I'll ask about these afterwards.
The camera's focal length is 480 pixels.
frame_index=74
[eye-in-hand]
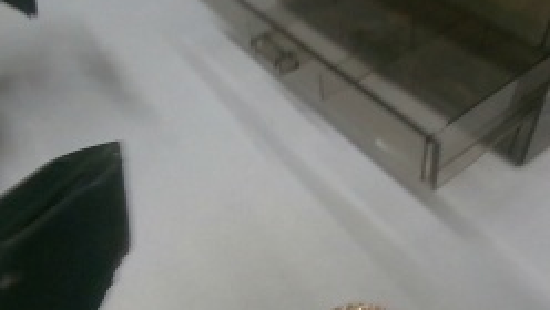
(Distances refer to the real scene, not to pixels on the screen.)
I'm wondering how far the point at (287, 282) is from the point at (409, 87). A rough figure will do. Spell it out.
fourteen centimetres
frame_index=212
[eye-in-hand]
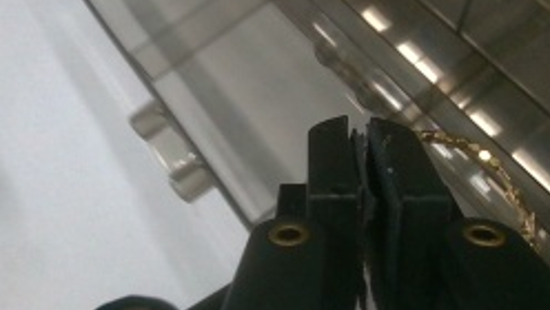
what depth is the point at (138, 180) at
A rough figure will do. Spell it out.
twenty centimetres
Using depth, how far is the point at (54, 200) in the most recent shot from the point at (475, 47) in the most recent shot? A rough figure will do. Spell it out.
sixteen centimetres
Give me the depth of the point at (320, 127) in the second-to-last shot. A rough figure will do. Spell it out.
twenty-nine centimetres
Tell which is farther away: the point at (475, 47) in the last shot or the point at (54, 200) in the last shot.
the point at (54, 200) in the last shot
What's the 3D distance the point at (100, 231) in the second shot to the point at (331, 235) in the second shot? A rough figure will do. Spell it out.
thirteen centimetres
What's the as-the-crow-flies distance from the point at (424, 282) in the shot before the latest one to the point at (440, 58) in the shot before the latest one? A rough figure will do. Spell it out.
twelve centimetres
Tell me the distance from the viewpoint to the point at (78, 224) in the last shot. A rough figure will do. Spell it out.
nineteen centimetres
